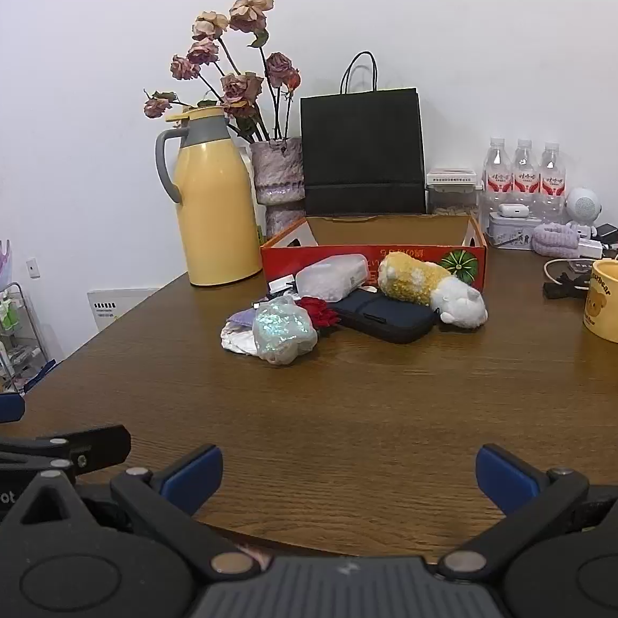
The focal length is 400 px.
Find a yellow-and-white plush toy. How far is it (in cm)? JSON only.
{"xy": [406, 278], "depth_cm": 44.3}
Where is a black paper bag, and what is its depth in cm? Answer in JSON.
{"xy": [362, 141], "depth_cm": 71.8}
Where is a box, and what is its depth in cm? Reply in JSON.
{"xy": [507, 233], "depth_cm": 71.9}
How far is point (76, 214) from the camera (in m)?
1.087
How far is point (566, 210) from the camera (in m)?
0.740
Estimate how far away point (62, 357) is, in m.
1.485
